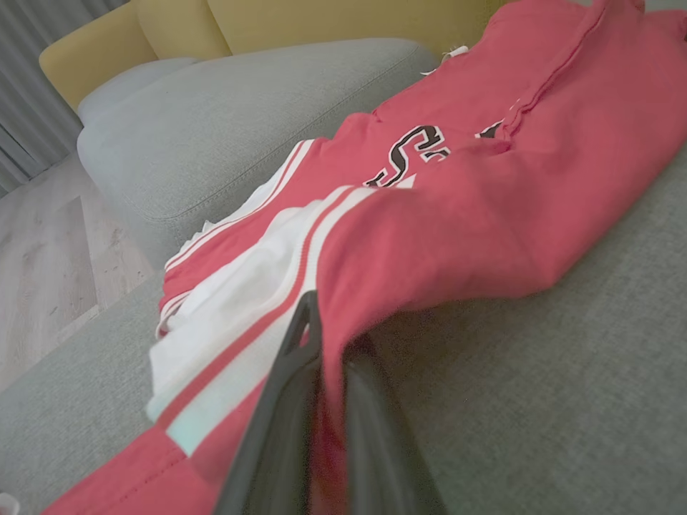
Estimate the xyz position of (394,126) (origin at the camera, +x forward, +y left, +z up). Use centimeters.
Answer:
(25.4, -3.6, 9.3)

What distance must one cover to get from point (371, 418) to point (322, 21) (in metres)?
0.952

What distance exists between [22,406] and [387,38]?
0.711 meters

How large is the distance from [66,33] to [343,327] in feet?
11.592

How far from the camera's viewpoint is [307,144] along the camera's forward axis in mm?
291

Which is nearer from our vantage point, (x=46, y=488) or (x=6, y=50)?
(x=46, y=488)

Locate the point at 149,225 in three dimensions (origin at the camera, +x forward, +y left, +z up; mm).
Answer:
(449, 257, 42)

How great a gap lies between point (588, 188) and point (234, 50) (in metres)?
1.440

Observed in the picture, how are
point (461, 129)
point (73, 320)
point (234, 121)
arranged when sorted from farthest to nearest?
point (73, 320) → point (234, 121) → point (461, 129)

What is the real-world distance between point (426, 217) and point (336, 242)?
0.032m

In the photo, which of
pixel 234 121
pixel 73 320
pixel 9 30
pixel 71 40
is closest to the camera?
pixel 234 121

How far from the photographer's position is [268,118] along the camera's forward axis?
0.494 metres

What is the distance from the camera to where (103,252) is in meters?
1.180

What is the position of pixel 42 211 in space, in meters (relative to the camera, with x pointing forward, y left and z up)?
(1.816, 1.662, 0.259)

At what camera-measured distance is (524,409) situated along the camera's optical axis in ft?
0.349

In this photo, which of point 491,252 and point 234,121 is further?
point 234,121

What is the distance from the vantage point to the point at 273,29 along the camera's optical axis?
0.995 meters

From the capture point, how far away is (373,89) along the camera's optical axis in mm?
528

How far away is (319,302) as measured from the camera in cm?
9.3

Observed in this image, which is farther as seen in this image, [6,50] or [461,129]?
[6,50]

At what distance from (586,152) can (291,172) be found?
0.191m

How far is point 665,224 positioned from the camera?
0.136 m

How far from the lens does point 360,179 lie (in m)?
0.232
